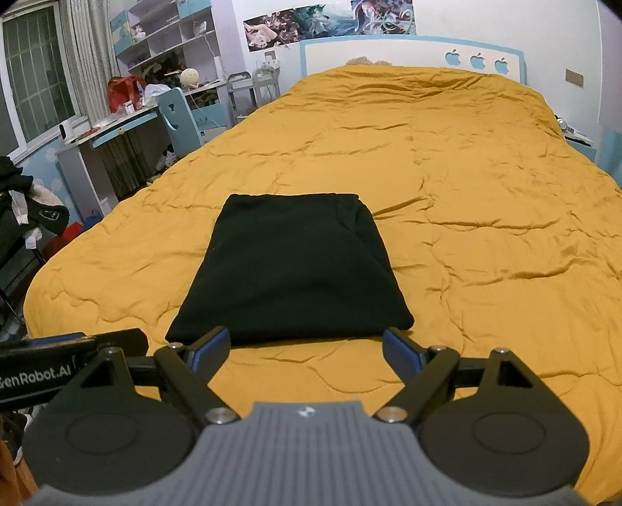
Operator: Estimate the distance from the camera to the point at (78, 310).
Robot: 37.4 cm or so.
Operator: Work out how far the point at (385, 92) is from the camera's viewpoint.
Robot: The camera is 138.0 cm from the point at (385, 92).
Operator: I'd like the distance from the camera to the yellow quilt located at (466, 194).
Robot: About 56.8 cm.
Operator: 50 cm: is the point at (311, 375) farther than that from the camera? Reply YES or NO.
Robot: NO.
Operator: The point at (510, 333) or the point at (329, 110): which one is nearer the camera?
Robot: Should be the point at (510, 333).
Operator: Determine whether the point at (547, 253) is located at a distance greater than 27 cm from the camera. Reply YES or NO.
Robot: YES.
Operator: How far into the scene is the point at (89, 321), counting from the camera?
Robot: About 35.4 cm from the camera.
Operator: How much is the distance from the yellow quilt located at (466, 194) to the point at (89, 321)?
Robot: Somewhere around 75.9 cm.
